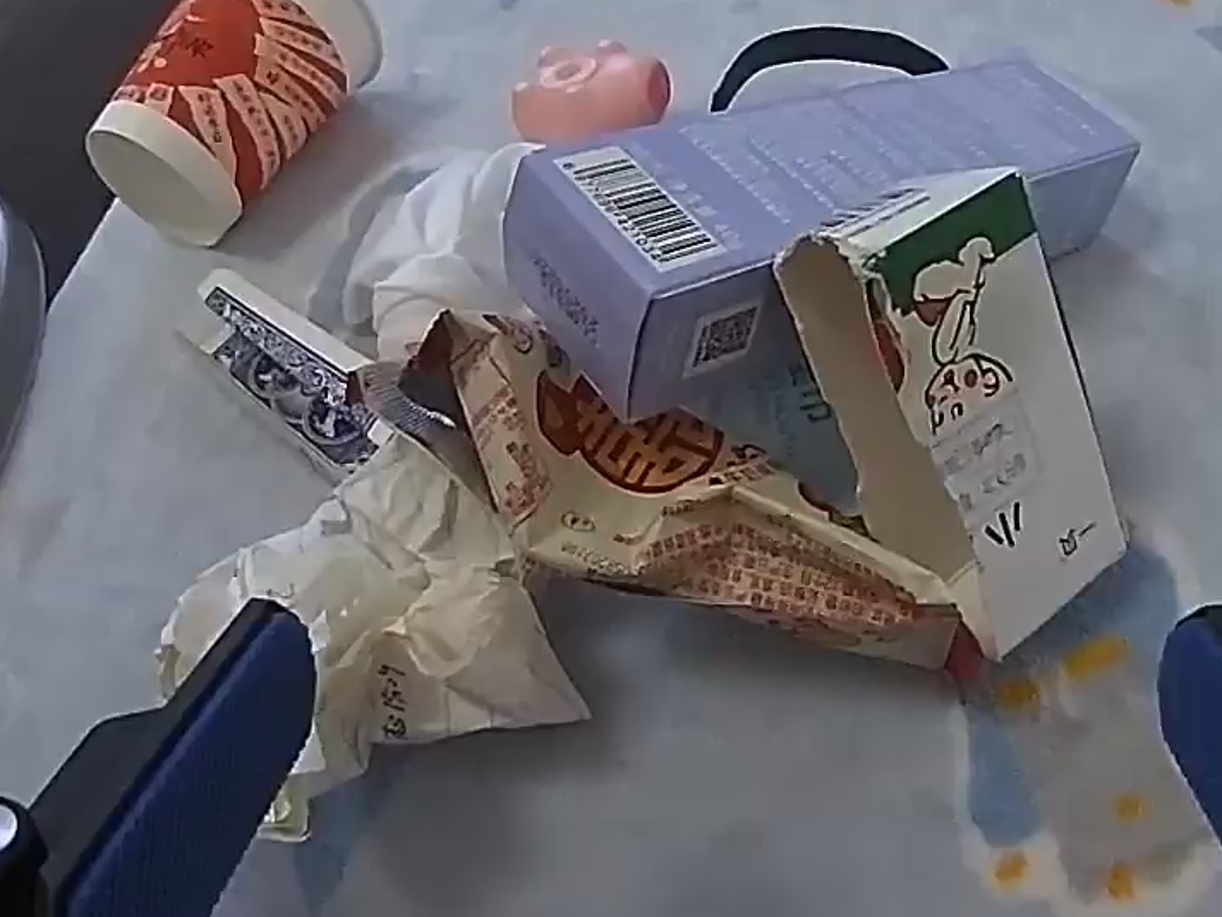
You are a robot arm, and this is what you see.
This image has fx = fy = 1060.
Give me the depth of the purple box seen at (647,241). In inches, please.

About 6.9 inches.

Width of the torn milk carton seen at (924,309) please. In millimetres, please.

Around 43 millimetres, I'd say.

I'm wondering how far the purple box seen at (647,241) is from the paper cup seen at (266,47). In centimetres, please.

Looks like 17.5 centimetres.

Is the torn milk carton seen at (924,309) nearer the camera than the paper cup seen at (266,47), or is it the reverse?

The torn milk carton, I think.

